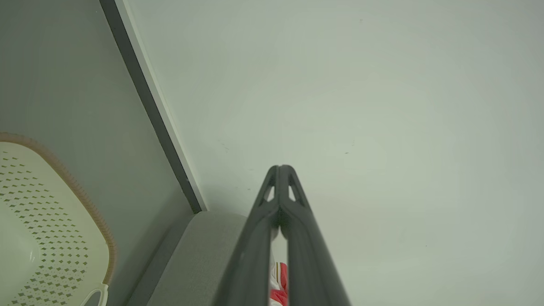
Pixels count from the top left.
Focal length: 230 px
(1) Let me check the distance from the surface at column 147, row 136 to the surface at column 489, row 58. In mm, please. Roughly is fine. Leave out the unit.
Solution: 963
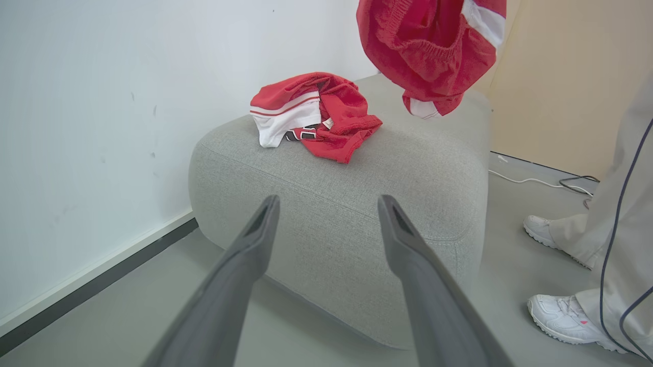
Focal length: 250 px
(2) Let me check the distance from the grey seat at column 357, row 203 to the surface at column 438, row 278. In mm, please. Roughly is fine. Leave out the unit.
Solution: 287
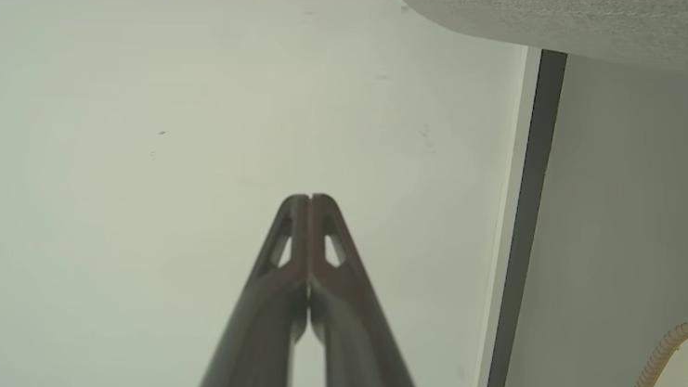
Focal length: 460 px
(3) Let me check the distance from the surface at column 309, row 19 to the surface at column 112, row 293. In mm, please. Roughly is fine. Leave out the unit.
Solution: 531
